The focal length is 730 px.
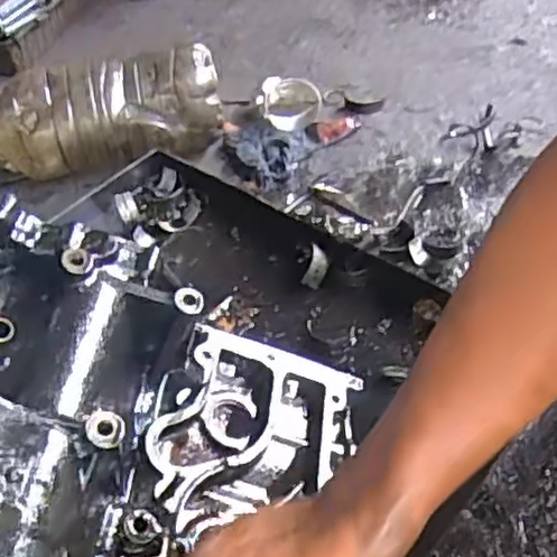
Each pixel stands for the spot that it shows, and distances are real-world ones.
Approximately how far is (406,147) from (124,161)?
464 millimetres

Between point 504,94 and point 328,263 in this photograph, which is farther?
point 504,94

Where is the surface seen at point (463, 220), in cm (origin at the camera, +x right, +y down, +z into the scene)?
(27.2, -8.5, 108.2)

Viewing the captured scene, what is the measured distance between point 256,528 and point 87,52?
1423 mm

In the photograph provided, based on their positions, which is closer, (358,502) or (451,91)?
(358,502)

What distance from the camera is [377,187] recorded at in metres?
1.155

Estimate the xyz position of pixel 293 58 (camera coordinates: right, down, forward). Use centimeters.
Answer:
(2.9, -44.4, 148.9)

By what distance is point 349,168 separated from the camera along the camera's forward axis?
47.26 inches

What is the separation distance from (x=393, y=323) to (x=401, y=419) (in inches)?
23.13

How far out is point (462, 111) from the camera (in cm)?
129.7

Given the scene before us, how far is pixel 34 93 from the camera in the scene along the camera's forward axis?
1143 millimetres

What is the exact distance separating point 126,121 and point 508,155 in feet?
1.991

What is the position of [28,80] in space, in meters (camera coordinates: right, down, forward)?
(-0.395, -0.314, 1.155)

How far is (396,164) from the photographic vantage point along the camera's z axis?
47.10 inches

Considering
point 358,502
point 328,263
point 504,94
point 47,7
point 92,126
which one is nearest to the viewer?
point 358,502

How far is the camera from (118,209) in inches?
44.93

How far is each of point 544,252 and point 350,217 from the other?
0.751 m

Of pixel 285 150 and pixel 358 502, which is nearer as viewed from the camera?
pixel 358 502

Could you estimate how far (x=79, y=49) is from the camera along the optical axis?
5.151 ft

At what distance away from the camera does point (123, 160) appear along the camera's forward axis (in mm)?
1176

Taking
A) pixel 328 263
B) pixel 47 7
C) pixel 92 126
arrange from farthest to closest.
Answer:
pixel 47 7
pixel 92 126
pixel 328 263

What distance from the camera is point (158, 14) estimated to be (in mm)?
1672

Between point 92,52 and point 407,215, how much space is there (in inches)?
33.83
